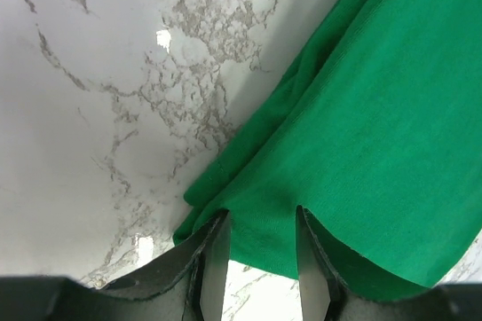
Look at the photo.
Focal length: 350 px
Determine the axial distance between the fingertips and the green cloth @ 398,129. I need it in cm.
~3.7 centimetres
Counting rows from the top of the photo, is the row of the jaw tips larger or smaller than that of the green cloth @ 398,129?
larger
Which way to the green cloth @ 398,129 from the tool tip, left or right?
right
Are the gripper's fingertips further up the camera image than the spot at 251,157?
no
